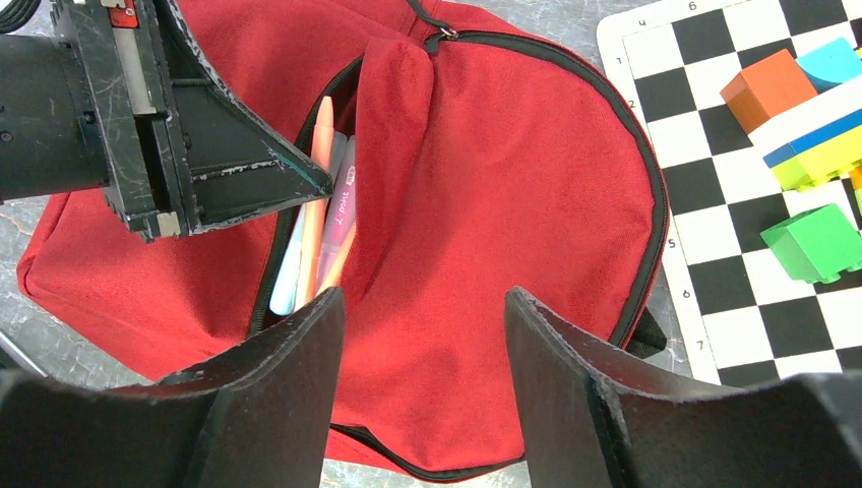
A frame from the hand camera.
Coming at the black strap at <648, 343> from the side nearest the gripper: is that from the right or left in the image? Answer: left
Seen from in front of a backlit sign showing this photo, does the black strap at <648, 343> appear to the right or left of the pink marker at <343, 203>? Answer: right
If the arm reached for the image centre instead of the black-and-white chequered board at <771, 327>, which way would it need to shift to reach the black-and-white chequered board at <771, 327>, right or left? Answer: right
